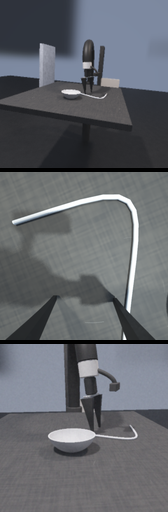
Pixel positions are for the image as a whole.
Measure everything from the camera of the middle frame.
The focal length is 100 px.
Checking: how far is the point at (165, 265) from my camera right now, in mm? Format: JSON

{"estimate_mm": 131}

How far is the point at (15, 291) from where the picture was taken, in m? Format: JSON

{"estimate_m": 0.14}

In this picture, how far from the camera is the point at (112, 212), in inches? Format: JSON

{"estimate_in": 5}

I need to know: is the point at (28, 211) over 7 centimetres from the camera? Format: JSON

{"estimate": true}

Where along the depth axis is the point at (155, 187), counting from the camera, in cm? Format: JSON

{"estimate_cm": 13}

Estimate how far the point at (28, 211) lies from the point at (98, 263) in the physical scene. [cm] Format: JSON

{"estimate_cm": 12}

